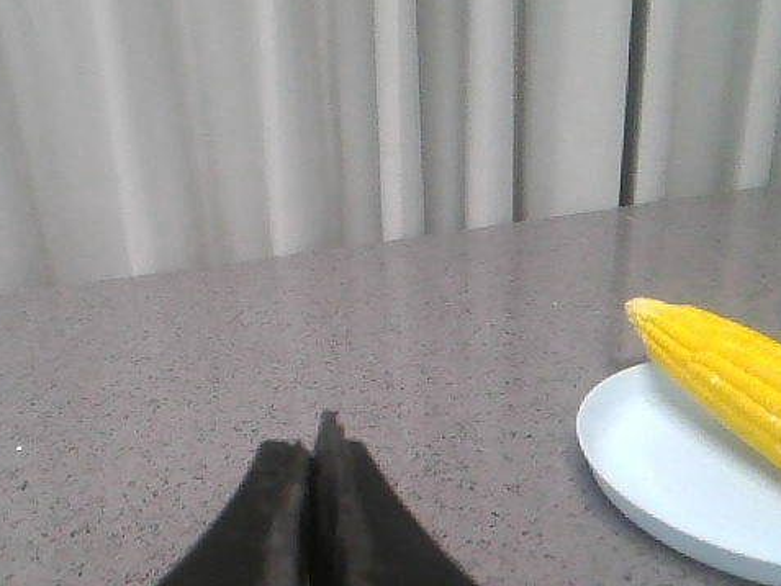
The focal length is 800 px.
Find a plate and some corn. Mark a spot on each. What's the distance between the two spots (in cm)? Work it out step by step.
Plate: pixel (668, 465), depth: about 39.6 cm
Corn: pixel (763, 388), depth: about 37.8 cm
Difference across the image: about 5.3 cm
Depth difference = 39.6 - 37.8 = 1.8 cm
Total distance = sqrt(difference across the image^2 + depth difference^2) = sqrt(5.3^2 + 1.8^2) = 5.6 cm
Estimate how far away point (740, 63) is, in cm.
79.5
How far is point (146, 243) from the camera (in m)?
0.727
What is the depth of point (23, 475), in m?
0.442
